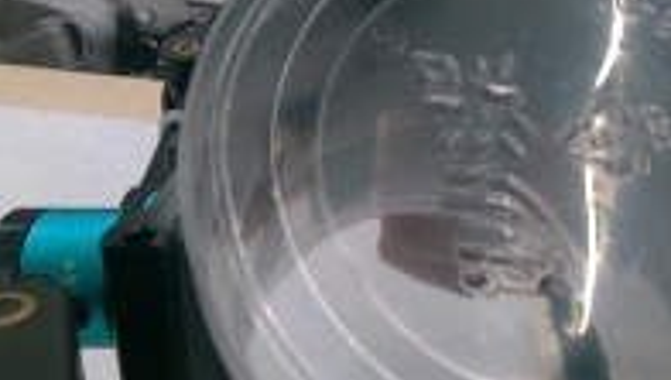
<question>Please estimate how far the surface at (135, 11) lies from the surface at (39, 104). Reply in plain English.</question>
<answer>Between the surface at (135, 11) and the surface at (39, 104), the distance is 154 cm.</answer>
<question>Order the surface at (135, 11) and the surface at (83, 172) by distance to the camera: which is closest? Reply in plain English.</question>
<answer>Of the two, the surface at (135, 11) and the surface at (83, 172), the one nearest the camera is the surface at (83, 172).</answer>
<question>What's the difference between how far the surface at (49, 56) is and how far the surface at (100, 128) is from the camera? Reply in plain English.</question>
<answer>The surface at (49, 56) sits deeper in the scene than the surface at (100, 128), by 130 cm.</answer>
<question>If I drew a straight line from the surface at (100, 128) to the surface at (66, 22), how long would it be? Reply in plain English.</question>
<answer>In the real scene, the surface at (100, 128) and the surface at (66, 22) are separated by 148 cm, point to point.</answer>
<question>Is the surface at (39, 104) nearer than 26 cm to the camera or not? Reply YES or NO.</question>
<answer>NO</answer>
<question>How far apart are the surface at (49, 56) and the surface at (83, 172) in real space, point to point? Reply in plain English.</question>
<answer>The 3D distance between the surface at (49, 56) and the surface at (83, 172) comes to 148 cm.</answer>
